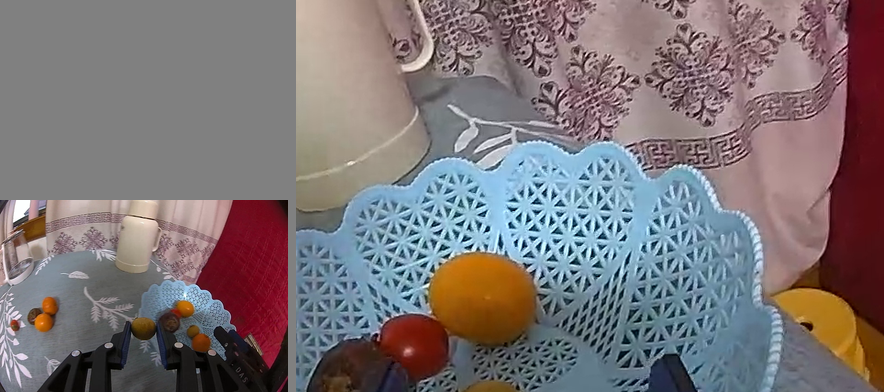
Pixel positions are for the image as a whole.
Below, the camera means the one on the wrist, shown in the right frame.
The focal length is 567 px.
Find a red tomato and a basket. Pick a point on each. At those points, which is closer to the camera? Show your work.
Red tomato: at (415, 344), depth: about 21.4 cm
Basket: at (580, 206), depth: about 23.8 cm
Depths: 21.4 < 23.8
Closer: red tomato
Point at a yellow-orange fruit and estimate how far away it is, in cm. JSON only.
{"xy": [484, 296], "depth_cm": 21.7}
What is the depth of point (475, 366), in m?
0.22
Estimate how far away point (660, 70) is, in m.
0.73
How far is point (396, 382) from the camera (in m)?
0.11
